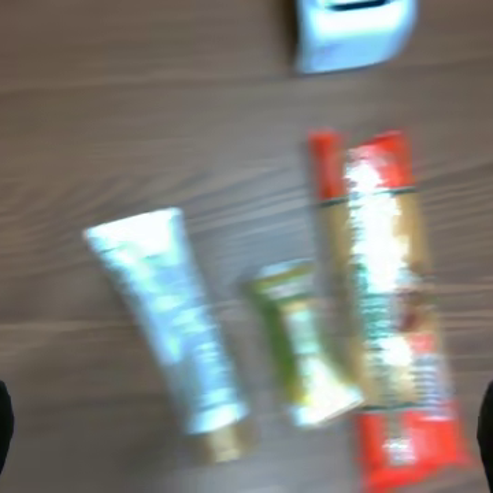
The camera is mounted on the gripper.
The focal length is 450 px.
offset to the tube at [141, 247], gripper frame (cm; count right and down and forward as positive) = -8.0, 9.0, 26.0
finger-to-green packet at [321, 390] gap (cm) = 27.2
